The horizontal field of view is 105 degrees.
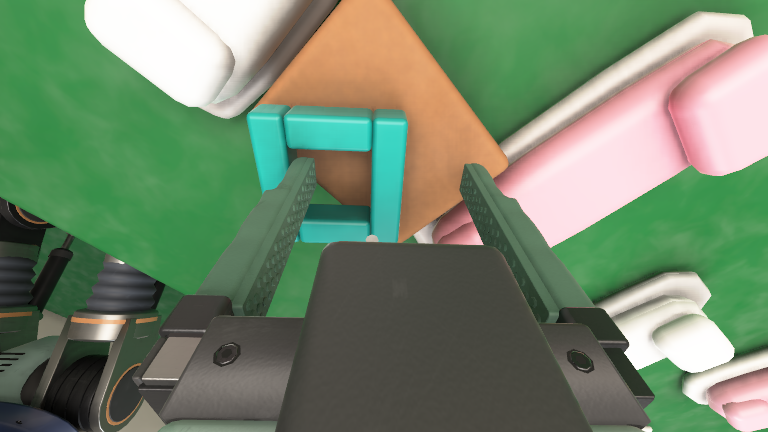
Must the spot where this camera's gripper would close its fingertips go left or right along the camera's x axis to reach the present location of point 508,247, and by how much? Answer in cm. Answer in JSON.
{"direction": "right", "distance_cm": 4.1}

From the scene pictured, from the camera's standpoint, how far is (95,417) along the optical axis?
0.511 meters

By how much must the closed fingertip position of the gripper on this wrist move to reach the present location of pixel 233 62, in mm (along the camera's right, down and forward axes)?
(-90, -66, 7)

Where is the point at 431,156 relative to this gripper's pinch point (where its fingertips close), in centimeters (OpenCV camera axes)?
(2.6, -1.3, 1.3)

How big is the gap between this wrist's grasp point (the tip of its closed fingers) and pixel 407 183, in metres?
0.026

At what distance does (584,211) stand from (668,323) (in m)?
0.202

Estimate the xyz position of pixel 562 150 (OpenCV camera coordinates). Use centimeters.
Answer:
(12.6, -4.6, 21.1)

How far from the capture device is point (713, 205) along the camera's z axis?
0.295 meters

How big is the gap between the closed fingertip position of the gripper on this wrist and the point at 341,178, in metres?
0.036

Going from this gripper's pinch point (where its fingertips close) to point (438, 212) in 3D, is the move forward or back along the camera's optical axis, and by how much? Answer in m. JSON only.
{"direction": "forward", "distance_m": 0.035}

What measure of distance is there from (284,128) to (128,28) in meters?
0.096

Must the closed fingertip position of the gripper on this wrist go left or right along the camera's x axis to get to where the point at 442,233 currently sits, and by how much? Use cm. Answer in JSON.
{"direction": "right", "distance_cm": 4.7}

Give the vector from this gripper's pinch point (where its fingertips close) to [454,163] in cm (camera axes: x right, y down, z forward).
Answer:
(4.0, -0.9, 1.6)

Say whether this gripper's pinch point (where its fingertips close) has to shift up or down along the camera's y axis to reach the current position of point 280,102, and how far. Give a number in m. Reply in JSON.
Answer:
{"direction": "up", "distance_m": 0.038}

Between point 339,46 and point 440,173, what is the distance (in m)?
0.090

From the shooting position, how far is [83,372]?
0.540 meters

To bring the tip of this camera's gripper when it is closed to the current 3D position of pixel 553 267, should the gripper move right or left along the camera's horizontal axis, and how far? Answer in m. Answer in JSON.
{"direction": "right", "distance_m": 0.051}

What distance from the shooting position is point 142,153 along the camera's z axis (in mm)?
261

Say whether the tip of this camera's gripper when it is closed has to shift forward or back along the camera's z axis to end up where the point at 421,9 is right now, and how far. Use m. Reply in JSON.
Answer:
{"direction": "forward", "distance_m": 0.038}

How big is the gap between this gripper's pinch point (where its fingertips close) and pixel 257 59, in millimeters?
109
